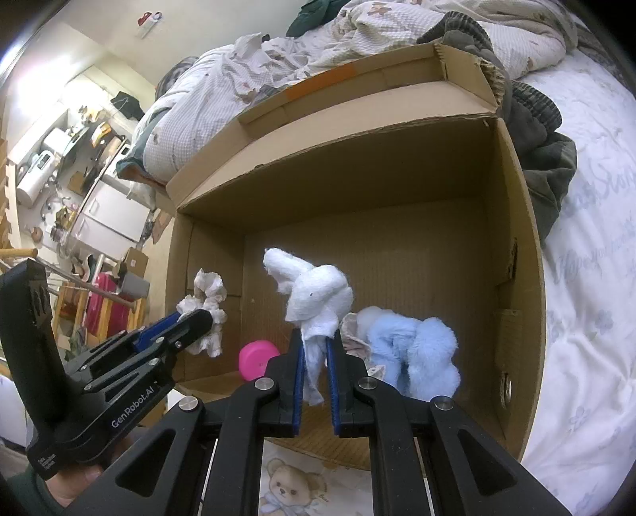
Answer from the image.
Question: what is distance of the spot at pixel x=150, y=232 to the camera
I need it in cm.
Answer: I'd estimate 211.6 cm.

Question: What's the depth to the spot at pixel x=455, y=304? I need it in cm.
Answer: I'd say 17.0 cm.

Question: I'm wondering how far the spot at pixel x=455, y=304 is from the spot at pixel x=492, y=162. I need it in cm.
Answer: It comes to 11.1 cm.

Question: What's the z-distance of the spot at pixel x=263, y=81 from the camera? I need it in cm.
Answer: 48.4 cm from the camera.

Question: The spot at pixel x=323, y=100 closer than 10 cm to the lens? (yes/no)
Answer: No.

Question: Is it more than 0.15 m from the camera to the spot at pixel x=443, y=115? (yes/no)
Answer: No.

